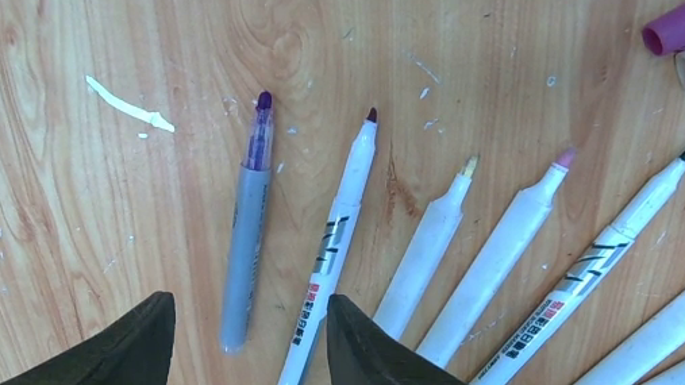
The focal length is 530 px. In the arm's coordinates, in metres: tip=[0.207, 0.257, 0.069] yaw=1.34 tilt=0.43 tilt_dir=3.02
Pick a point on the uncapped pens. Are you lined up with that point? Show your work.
Uncapped pens: at (330, 254)
Going straight down, the gripper lands at: (260, 238)
Offset right in the picture ≈ 0.025 m
Offset up in the picture ≈ -0.006 m
Picture right, in the arm's axes = (cos(yaw), sin(yaw)) = (cos(1.34), sin(1.34)) = (0.229, 0.973)
Picture up, in the arm's axes = (-sin(yaw), cos(yaw)) = (-0.973, 0.229)
Move = offset right × picture right + offset up × picture up = 0.025 × (0.229, 0.973) + (-0.006) × (-0.973, 0.229) = (0.012, 0.023) m
Goal = tip + move = (0.207, 0.257) + (0.012, 0.023) = (0.219, 0.280) m
Length of the move = √(0.012² + 0.023²) = 0.026 m
Lined up (within 0.02 m)? 0.026 ≥ 0.02, so no
